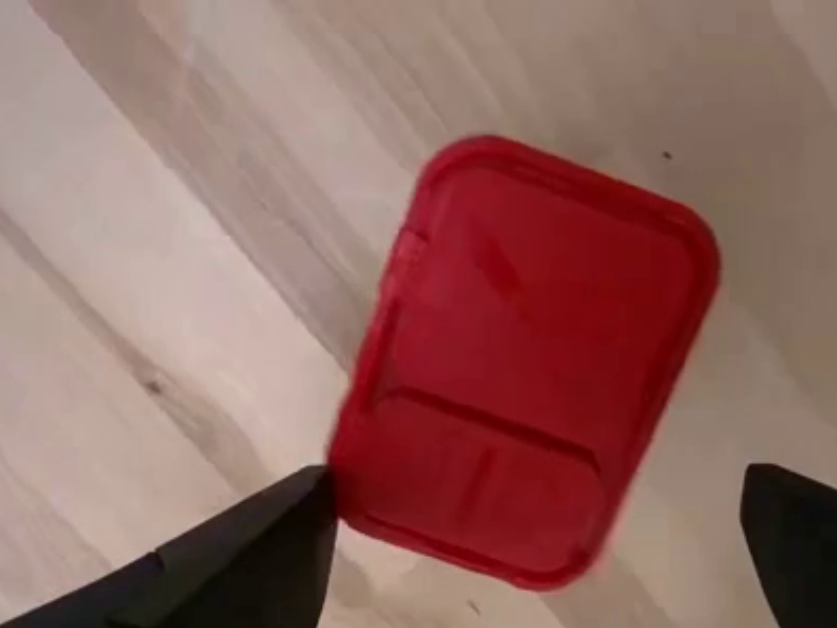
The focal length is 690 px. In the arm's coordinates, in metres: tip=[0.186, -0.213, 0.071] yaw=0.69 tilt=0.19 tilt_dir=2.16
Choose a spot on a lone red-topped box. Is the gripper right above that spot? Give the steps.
Lone red-topped box: at (523, 359)
Spot straight below the gripper: (534, 505)
Gap right in the picture ≈ -0.002 m
Gap up in the picture ≈ 0.024 m
Picture right, in the arm's axes = (cos(yaw), sin(yaw)) = (cos(0.69), sin(0.69)) = (0.771, 0.637)
Picture up, in the arm's axes = (-sin(yaw), cos(yaw)) = (-0.637, 0.771)
Move = gap right × picture right + gap up × picture up = -0.002 × (0.771, 0.637) + 0.024 × (-0.637, 0.771) = (-0.017, 0.017) m
New position = tip + move = (0.186, -0.213) + (-0.017, 0.017) = (0.169, -0.196) m
Length of the move = √((-0.017)² + 0.017²) = 0.024 m
Lined up (within 0.02 m)? 0.024 ≥ 0.02, so no
